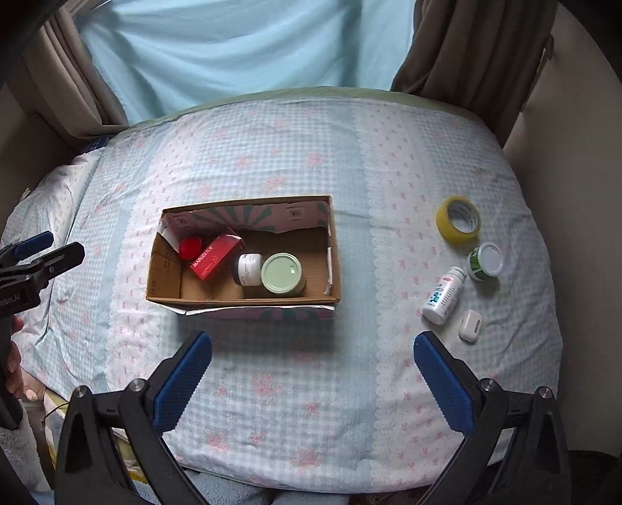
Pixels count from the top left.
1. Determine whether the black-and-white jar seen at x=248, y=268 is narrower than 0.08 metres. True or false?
True.
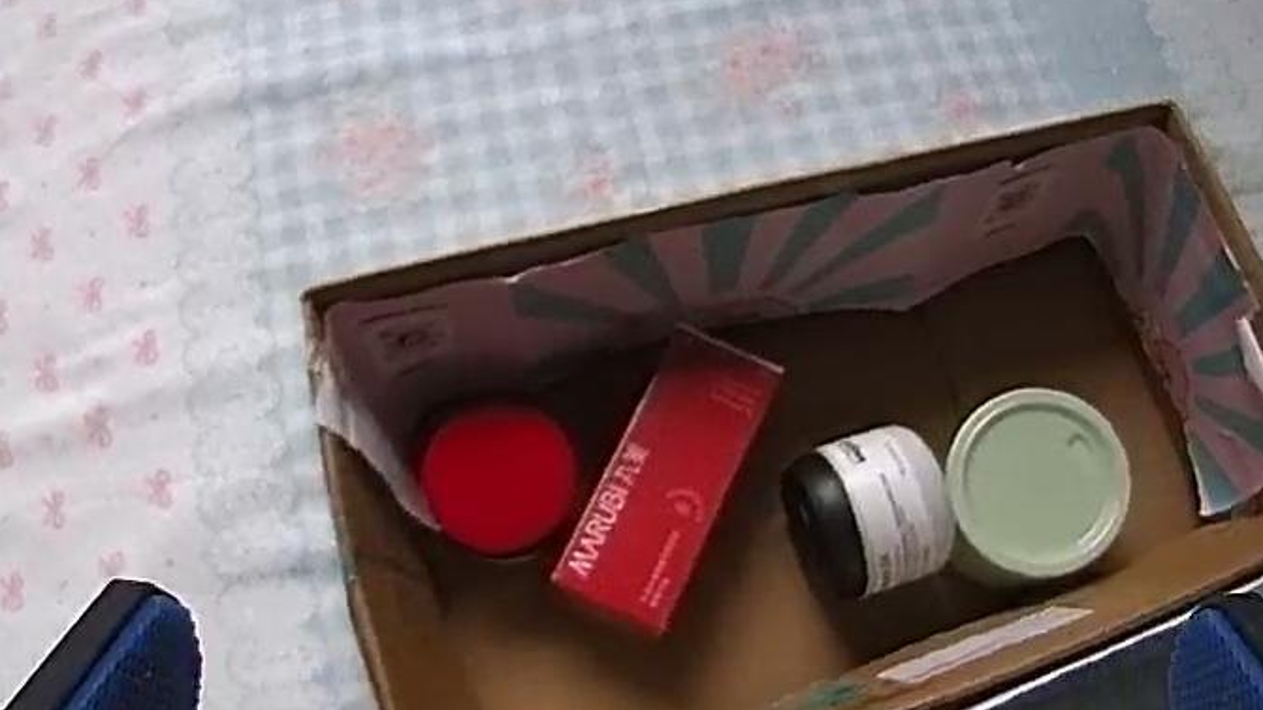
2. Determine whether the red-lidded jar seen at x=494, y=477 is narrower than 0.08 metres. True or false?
True.
